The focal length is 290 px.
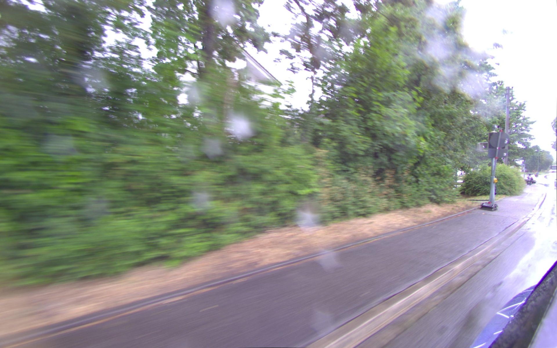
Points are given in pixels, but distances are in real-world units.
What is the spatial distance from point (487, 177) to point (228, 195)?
800 inches

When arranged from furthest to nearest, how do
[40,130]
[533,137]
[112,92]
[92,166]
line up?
[533,137]
[112,92]
[92,166]
[40,130]

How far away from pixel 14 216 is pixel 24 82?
54.1 inches

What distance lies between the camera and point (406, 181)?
856 centimetres

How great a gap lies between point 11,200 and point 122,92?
1.73 meters

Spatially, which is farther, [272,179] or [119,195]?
[272,179]

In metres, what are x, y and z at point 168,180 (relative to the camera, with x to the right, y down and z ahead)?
(-2.53, 0.22, 6.86)

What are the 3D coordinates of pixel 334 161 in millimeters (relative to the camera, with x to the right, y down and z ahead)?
(1442, -221, 6930)

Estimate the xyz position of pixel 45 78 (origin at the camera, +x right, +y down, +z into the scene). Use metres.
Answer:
(-2.72, -1.05, 3.42)

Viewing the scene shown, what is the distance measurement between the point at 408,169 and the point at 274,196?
5.21m

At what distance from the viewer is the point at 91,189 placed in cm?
348

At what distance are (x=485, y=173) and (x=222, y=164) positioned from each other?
20696 mm

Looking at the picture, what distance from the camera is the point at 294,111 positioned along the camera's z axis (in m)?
9.05

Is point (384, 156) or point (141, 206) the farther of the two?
point (384, 156)

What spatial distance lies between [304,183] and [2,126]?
4405 mm

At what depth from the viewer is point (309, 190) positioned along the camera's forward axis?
5612 mm

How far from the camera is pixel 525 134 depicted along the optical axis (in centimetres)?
4002

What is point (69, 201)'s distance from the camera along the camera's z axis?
3.28m

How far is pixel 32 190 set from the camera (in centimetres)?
304

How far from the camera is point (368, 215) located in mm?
6962

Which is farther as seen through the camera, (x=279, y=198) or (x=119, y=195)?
(x=279, y=198)

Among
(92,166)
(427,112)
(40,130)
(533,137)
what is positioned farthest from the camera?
(533,137)

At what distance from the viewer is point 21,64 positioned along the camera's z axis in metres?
3.25
